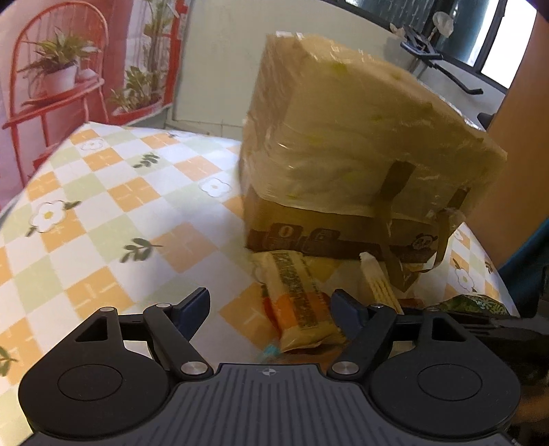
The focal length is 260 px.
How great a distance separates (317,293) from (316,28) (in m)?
1.642

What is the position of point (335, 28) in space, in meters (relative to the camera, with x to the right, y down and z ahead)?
(0.409, -1.267, 1.197)

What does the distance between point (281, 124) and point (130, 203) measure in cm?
21.1

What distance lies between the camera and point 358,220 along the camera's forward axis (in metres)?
0.258

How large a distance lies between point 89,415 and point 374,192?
9.86 inches

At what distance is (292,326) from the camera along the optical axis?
19.4cm

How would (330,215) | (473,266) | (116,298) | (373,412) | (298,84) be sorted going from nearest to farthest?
1. (373,412)
2. (298,84)
3. (116,298)
4. (330,215)
5. (473,266)

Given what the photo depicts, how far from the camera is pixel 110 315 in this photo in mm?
82

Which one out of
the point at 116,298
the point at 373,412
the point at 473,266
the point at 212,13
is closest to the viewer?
the point at 373,412

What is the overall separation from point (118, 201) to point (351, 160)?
0.268 m

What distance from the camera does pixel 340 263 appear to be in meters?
0.312

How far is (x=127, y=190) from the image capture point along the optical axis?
0.978ft

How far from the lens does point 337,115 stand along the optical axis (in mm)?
171

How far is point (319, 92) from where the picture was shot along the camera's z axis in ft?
0.517

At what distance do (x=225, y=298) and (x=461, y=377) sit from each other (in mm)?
216

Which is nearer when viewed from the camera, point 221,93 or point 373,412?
point 373,412

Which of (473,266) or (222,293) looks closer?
(222,293)

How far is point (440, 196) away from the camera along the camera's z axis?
0.241 metres

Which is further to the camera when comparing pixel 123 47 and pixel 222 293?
pixel 123 47

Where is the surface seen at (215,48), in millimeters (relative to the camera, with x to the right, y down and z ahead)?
(-323, -1090, 1229)

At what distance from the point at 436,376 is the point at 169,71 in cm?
142.6

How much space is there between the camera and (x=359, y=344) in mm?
71

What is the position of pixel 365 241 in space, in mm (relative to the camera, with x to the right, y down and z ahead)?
(112, 11, 288)
